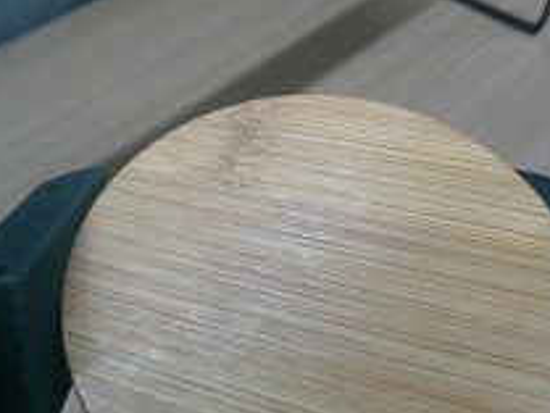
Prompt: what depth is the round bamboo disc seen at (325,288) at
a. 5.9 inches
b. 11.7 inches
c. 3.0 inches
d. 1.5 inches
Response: c

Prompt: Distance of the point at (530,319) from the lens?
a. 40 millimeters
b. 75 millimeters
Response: b

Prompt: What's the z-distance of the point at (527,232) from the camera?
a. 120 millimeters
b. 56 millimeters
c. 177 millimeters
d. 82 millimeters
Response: d

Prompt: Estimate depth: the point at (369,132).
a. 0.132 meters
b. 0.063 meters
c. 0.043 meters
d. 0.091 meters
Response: d

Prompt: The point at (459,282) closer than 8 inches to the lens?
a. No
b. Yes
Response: b

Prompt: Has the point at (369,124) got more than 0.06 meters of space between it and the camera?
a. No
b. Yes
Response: b

